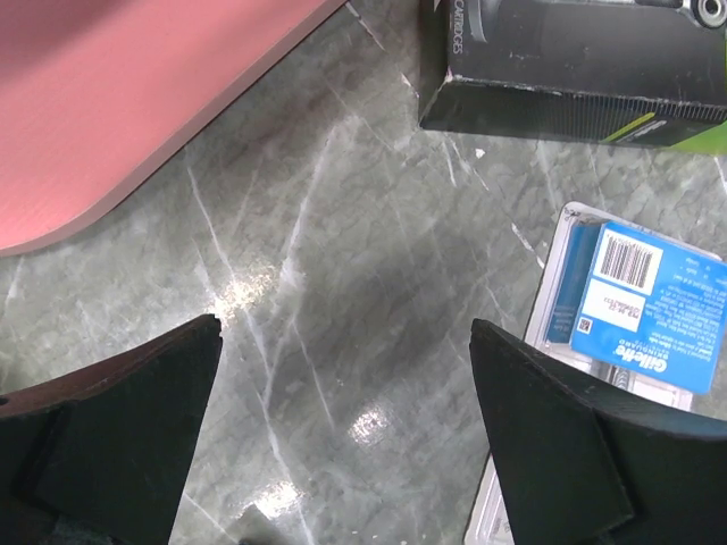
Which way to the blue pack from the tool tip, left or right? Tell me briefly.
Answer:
The blue pack? right.
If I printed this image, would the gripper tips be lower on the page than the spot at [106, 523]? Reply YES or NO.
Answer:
NO.
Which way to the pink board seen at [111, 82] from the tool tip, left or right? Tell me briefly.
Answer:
The pink board? left.
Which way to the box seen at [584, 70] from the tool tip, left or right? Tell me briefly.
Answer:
The box seen at [584, 70]? right.
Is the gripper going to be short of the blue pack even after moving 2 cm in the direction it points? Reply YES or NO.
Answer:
YES
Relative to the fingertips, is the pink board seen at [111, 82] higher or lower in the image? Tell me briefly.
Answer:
The pink board seen at [111, 82] is higher in the image.
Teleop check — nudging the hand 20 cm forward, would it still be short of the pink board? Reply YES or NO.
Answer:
NO
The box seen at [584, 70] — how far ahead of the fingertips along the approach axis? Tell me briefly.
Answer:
11.2 cm in the pointing direction.
